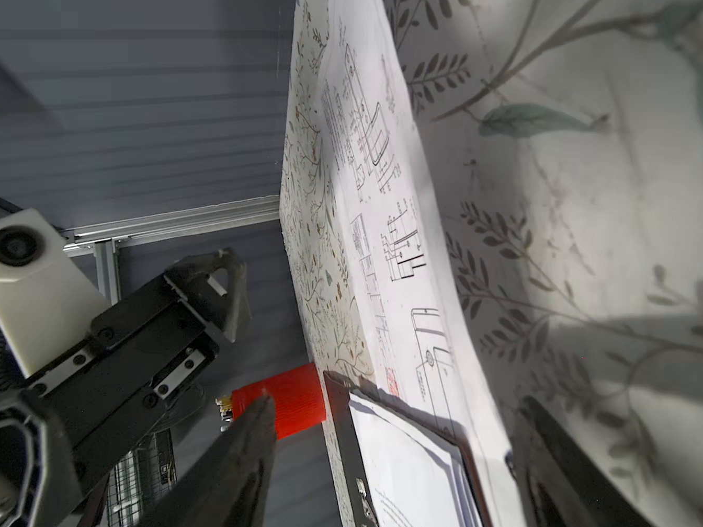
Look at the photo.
Where is the paper seen at (418, 480) vertically relative to where my hand is pointing, in the wrist camera image?
[A] down: 12.9 cm
[B] up: 12.9 cm
A

Please say if the paper seen at (418, 480) is on the left or right of the tool.
[A] left
[B] right
B

Left of the end effector or right of it, where's the drawing sheet seen at (428, 371)?
[A] right
[B] left
A

What forward advance puts the fingertips level with the drawing sheet seen at (428, 371)?
[A] 6.6 cm
[B] 3.1 cm
[C] 1.4 cm
A

